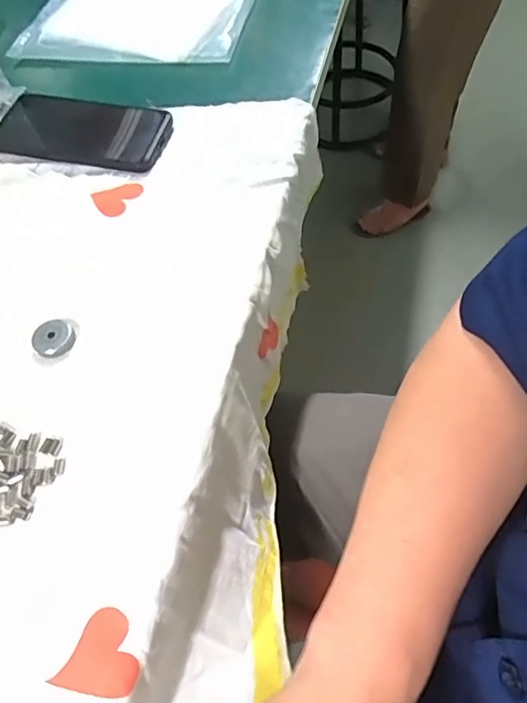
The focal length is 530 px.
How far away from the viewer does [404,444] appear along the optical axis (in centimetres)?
26.9

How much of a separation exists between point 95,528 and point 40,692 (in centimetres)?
8.4

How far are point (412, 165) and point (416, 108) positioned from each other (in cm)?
18.1

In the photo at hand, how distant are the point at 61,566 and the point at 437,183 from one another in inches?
59.00

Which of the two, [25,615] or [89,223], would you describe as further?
[89,223]

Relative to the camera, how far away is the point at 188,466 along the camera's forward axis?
341 mm

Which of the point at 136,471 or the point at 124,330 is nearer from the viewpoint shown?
the point at 136,471

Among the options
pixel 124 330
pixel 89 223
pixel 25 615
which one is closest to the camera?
pixel 25 615

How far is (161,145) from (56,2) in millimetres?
335

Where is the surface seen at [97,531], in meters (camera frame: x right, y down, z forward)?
(-0.099, 0.108, 0.326)

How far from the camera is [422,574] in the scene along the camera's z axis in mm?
243

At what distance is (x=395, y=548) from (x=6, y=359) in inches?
11.93

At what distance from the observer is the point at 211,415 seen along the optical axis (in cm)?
35.5

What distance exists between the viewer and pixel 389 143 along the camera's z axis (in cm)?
141.6

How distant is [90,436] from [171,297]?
118 mm

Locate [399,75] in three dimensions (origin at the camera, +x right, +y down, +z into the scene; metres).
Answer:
(0.326, -0.659, 1.241)

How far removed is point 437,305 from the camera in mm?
1511

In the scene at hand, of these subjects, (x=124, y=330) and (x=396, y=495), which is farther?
(x=124, y=330)

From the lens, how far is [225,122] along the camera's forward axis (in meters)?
0.507

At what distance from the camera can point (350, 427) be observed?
1.664ft

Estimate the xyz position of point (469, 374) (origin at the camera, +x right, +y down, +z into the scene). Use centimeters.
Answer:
(10.5, 1.2, 26.5)

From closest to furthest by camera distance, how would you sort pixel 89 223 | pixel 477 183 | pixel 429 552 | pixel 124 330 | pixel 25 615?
pixel 429 552, pixel 25 615, pixel 124 330, pixel 89 223, pixel 477 183

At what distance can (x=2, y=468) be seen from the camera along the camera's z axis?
1.155 ft
